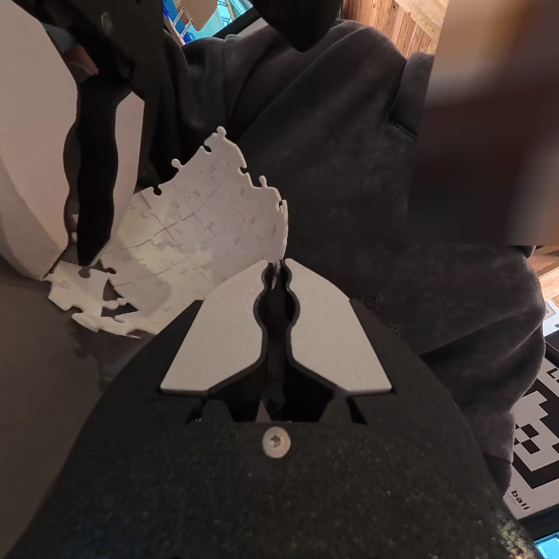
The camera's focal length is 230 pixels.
Between pixel [301, 83] and pixel [485, 450], how far is it? Measure in inches.
Answer: 16.9
Estimate depth: pixel [10, 240]. Measure in inches.
Answer: 3.4
Camera-to-pixel [301, 83] range? Measure in inches.
Answer: 10.3
Pixel [142, 217] or pixel [272, 325]: which one is nearer the camera?
Answer: pixel [142, 217]
the depth at pixel [485, 450]? Measure in inches.
Answer: 9.2
Of pixel [406, 374] and pixel [393, 268], is the latter farther from the camera?
Answer: yes
How long would a straight line from pixel [406, 374] to pixel [10, 240] be? Measure in inches.
Answer: 5.6
